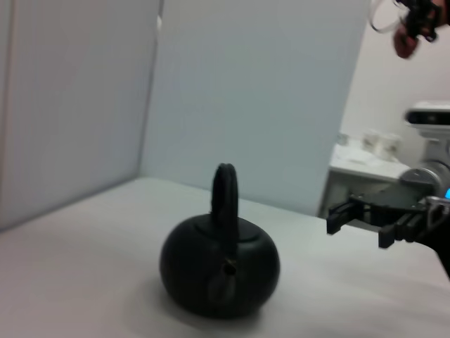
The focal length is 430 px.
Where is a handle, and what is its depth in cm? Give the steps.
Pixel: (226, 195)
Edge pixels: (224, 163), (225, 243)
Size in the image = √((225 − 224)² + (243 − 163)²) = 80 px
Physical size ≈ 8.3 cm
Distance = focal length × physical size ÷ size in the image = 430 × 8.3 ÷ 80 = 44.6 cm
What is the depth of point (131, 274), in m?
0.516
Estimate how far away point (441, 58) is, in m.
2.486
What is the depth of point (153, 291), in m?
0.486
